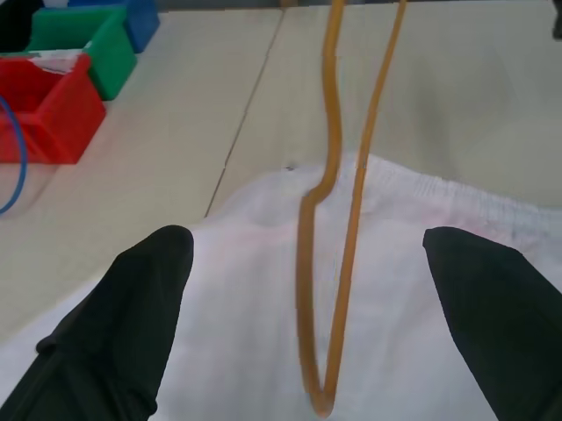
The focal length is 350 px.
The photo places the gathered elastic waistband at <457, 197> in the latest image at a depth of thirty centimetres.
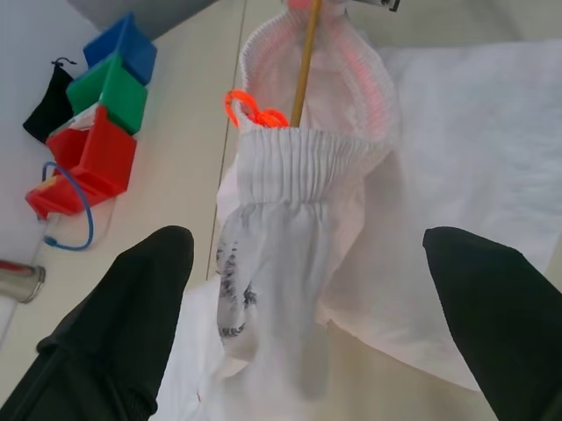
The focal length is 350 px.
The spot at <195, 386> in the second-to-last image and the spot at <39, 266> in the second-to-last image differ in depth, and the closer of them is the spot at <195, 386> in the second-to-last image.
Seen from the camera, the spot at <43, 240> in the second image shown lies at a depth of fifty-nine centimetres.
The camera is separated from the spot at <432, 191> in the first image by thirty centimetres.
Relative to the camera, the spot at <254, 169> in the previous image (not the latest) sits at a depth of thirty-seven centimetres.
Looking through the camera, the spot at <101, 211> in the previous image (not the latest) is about thirty-six centimetres away.
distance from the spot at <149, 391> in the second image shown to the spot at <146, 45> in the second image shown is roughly seventy-two centimetres
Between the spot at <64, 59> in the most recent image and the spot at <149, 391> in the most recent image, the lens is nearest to the spot at <149, 391> in the most recent image.
